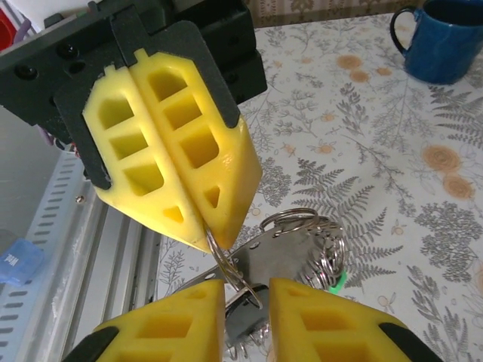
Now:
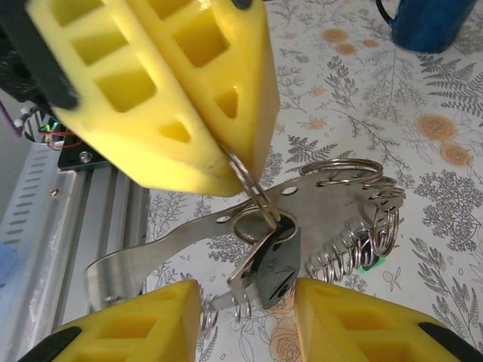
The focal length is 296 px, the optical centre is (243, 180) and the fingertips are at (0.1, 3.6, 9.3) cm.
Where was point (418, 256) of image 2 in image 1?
[413, 284]
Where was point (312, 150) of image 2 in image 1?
[320, 174]
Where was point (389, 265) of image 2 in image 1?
[384, 290]
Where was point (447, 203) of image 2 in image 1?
[446, 234]
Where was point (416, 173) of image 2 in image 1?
[418, 203]
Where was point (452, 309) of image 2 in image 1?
[442, 337]
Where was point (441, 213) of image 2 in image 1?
[439, 243]
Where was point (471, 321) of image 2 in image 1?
[460, 350]
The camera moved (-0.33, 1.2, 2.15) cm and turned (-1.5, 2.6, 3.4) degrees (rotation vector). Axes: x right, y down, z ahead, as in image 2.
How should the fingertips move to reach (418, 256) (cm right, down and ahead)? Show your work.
Match in image 1: (413, 284)
Lens distortion: small
Without the rotation = (413, 284) rotated by (1.5, -2.6, -3.4) degrees = (400, 263)
Shift in x = 400 - 418 = -18 px
Pixels from centre = 400 - 243 = 157 px
Depth = (focal length * move right - pixels from centre * move ahead) / shift = (296 * (-0.33) - 157 * 2.15) / (-18) = (-97.68 - 337.55) / (-18) = -435.23 / (-18) = 24.2 cm
Right of the camera ~ 14.5 cm
Down from the camera ~ 6.3 cm
Offset = (right, down, depth) - fingertips = (14.5, 6.3, 24.2) - (0.1, 3.6, 9.3) = (14.4, 2.7, 14.9) cm
If I closed now, would that point be between the fingertips? no
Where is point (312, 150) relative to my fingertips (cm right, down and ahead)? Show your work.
Match in image 1: (320, 174)
Lens distortion: small
Without the rotation = (320, 174) rotated by (1.5, -2.6, -3.4) degrees = (305, 162)
Shift in y = 162 - 150 = 12 px
Pixels from centre = 162 - 180 = -18 px
Depth = (focal length * move down - pixels from centre * move ahead) / shift = (296 * 1.2 - (-18) * 2.15) / 12 = (355.2 - (-38.7)) / 12 = 393.9 / 12 = 32.8 cm
Right of the camera = (x - centre x) * depth / focal length = (312 - 243) * 32.8 / 296 = 7.6 cm
Down from the camera = (y - centre y) * depth / focal length = (150 - 180) * 32.8 / 296 = -3.3 cm
Offset = (right, down, depth) - fingertips = (7.6, -3.3, 32.8) - (0.1, 3.6, 9.3) = (7.5, -6.9, 23.5) cm
If I closed now, would that point be between the fingertips? no
